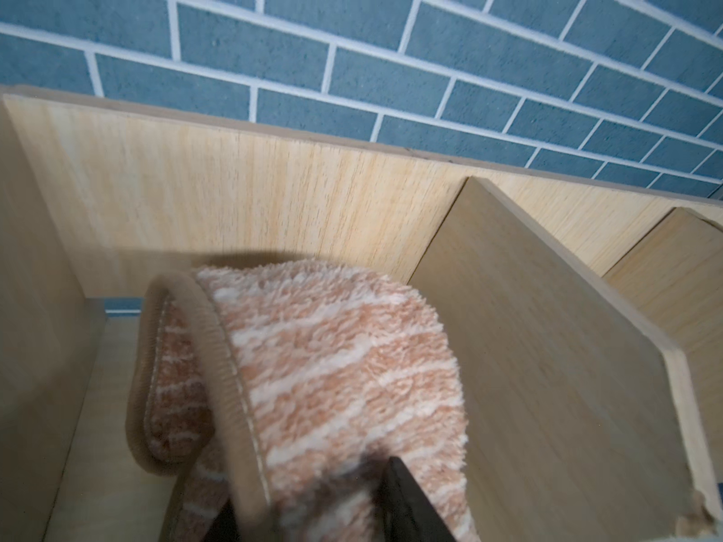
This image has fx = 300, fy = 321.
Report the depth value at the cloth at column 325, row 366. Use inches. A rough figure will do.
It's roughly 3 inches from the lens.
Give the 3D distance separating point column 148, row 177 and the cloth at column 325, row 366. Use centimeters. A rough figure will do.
~10 centimeters
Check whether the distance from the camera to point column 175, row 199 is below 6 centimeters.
No
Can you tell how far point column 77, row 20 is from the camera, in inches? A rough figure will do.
About 8 inches from the camera.
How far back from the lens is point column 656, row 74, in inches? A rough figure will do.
Around 15 inches.
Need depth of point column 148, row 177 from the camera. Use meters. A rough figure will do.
Around 0.11 meters.
